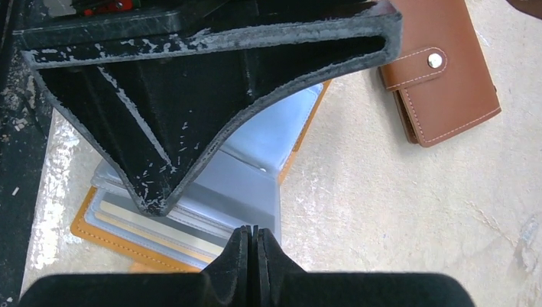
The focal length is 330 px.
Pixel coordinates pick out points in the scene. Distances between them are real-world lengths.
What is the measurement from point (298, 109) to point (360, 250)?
0.358 feet

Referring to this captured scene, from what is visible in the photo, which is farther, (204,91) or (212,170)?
(212,170)

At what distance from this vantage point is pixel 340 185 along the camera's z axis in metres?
0.230

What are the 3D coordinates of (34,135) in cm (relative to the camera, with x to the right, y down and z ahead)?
(-14.6, -1.1, 19.7)

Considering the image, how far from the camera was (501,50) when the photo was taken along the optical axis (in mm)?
265

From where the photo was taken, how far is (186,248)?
18.2 cm

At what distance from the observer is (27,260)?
0.590 feet

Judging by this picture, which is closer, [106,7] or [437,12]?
[106,7]

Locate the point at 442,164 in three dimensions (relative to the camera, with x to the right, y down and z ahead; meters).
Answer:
(0.128, 0.008, 0.252)

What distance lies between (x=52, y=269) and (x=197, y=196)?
0.105 m

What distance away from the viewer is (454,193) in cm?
25.5

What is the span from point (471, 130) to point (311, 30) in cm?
23.4

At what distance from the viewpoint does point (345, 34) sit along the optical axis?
7.3 cm

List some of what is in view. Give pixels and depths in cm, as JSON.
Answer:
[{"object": "brown wallet", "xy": [440, 87], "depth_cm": 22.6}]

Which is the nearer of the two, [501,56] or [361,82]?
[361,82]

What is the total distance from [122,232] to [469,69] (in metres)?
0.247

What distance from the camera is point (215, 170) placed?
0.181 m

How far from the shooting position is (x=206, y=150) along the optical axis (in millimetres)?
111
